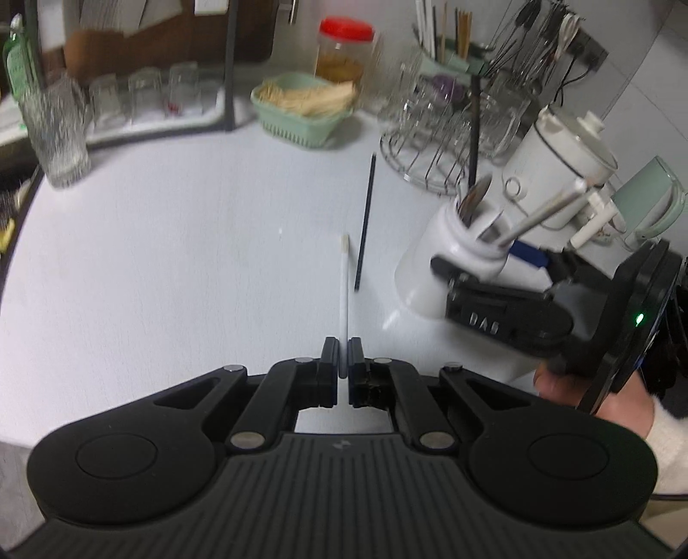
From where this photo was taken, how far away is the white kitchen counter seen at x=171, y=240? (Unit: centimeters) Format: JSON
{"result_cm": 33.4}
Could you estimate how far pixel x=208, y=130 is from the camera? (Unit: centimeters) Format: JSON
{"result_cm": 43.9}
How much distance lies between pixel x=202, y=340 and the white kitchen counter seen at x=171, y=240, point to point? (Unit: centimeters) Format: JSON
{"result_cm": 12.7}
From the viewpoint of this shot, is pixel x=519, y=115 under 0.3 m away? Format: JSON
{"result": false}
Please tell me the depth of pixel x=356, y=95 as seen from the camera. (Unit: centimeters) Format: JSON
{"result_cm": 43.1}
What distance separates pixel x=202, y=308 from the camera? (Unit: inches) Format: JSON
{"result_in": 12.0}
